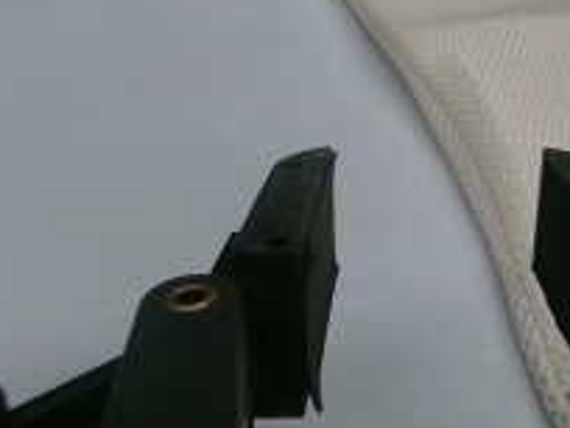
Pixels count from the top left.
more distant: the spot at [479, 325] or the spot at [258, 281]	spot at [479, 325]
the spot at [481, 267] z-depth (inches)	8.4
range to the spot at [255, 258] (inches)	3.0
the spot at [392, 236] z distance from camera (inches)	8.6
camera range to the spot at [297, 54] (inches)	11.1
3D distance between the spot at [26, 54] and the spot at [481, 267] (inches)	8.2
